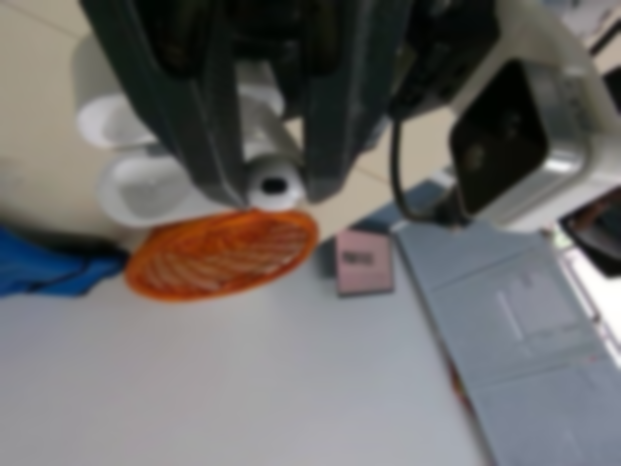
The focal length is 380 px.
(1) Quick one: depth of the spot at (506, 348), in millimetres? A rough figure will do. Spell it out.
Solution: one thousand one hundred seventy-three millimetres
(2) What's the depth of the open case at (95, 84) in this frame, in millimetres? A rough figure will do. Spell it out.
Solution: ninety-one millimetres
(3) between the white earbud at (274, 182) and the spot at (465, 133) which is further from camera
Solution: the spot at (465, 133)
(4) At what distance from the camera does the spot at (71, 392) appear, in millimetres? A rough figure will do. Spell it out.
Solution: four hundred eighty-five millimetres
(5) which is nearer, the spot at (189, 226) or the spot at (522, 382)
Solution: the spot at (189, 226)
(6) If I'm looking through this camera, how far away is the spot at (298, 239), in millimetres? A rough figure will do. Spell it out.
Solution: five hundred ninety-seven millimetres
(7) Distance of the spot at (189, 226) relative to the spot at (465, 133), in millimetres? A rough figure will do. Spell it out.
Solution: three hundred fifty-two millimetres
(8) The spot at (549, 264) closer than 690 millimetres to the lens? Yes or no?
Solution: no
